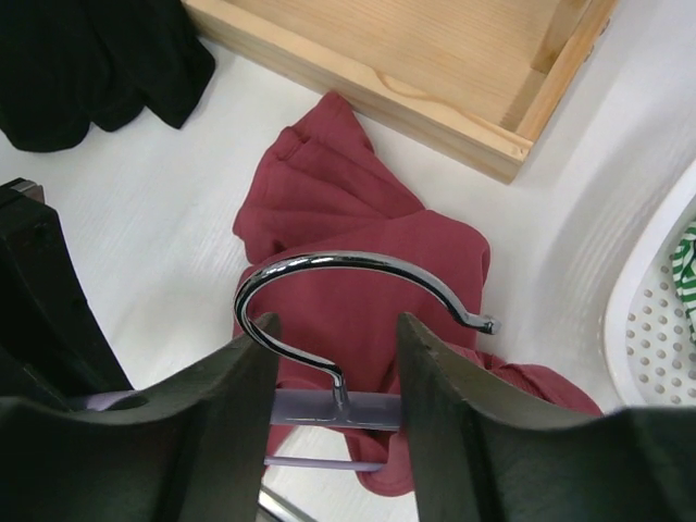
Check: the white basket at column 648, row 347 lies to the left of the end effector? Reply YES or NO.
NO

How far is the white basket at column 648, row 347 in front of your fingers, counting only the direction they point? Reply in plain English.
The forward offset of the white basket at column 648, row 347 from the gripper's fingertips along the gripper's pointing direction is 6.8 cm.

